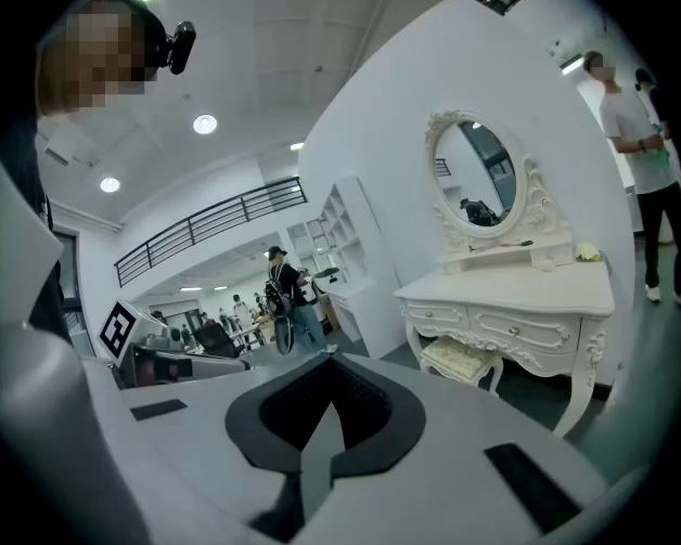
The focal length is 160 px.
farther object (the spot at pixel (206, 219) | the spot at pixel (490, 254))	spot at pixel (206, 219)
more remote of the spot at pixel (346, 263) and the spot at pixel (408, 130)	spot at pixel (346, 263)
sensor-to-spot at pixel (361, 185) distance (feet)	5
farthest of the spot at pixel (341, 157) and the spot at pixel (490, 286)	spot at pixel (341, 157)
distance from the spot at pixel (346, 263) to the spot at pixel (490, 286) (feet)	6
